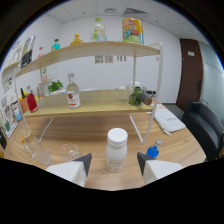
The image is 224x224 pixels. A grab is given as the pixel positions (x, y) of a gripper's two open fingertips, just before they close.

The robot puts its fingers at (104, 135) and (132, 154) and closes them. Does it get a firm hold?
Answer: Yes

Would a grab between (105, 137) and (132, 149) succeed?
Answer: Yes

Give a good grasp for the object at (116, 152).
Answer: [[102, 144], [131, 146]]

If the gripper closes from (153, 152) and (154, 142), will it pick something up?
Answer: Yes

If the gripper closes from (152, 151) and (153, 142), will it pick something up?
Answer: Yes

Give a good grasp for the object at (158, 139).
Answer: [[152, 141], [158, 154]]

